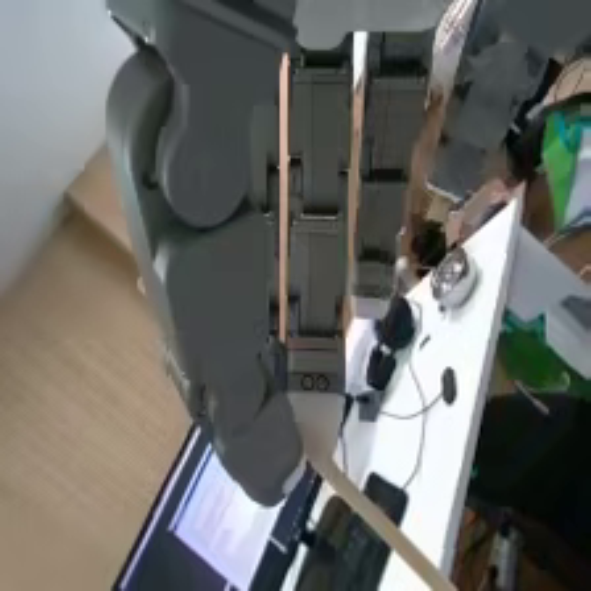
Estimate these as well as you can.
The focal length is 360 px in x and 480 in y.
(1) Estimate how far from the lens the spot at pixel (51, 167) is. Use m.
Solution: about 2.142 m
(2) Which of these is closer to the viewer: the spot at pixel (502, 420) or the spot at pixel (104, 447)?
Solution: the spot at pixel (502, 420)
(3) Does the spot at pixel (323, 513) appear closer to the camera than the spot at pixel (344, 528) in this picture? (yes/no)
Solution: no
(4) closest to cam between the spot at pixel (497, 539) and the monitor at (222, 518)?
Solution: the monitor at (222, 518)
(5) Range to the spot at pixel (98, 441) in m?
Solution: about 2.290 m
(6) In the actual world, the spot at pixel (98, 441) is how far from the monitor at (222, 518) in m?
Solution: about 1.857 m
